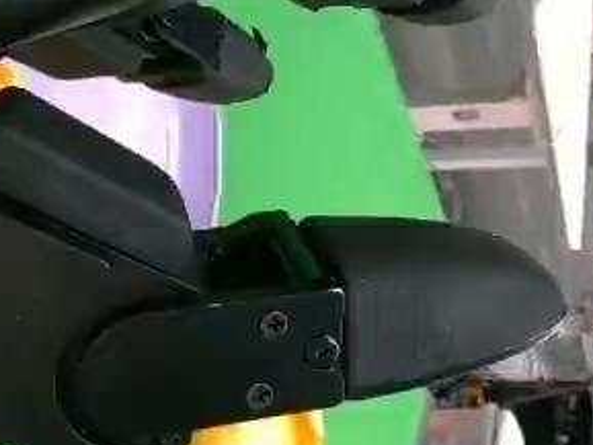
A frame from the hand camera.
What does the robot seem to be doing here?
Handling items on a table
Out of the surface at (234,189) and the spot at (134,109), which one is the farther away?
My answer is the surface at (234,189).
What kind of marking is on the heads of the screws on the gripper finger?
Cross-shaped slots
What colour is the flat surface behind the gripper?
The surface is bright green.
